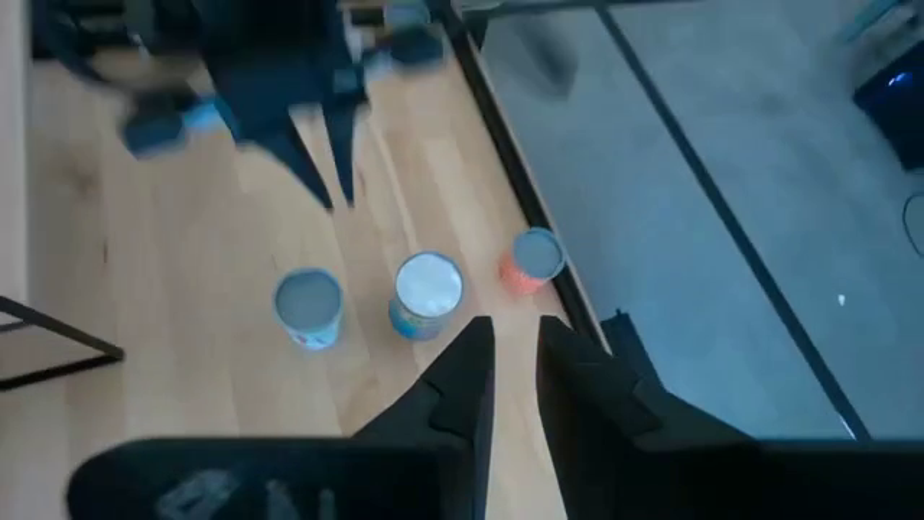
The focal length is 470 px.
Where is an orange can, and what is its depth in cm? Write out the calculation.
Pixel: (534, 260)
Endpoints: (502, 282), (557, 239)
Size in pixels = √((557 - 502)² + (282 - 239)²) = 70 px
Actual size ≈ 8.2 cm
Depth = focal length · actual size / size in pixels = 470 · 8.2 / 70 = 55.1 cm
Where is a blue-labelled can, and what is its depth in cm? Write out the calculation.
Pixel: (428, 280)
Endpoints: (396, 281), (452, 310)
Size in pixels = √((452 - 396)² + (310 - 281)²) = 63 px
Actual size ≈ 6.1 cm
Depth = focal length · actual size / size in pixels = 470 · 6.1 / 63 = 45.5 cm
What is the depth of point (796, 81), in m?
2.277
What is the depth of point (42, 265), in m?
0.483
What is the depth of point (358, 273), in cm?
54.7
